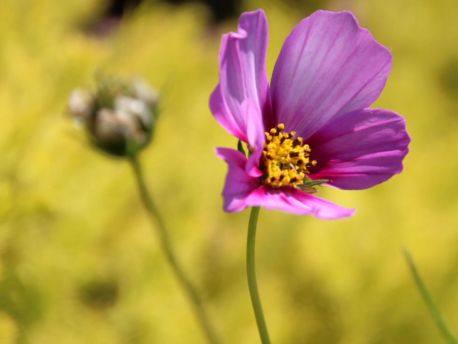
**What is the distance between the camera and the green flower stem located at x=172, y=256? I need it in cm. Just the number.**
28.6

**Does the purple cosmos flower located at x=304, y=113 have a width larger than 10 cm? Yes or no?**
No.

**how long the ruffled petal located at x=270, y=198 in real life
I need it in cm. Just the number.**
3.5

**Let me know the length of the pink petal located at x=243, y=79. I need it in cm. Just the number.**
3.5

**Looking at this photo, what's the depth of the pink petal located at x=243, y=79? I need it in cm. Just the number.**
22.8

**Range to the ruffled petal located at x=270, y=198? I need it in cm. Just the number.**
22.1

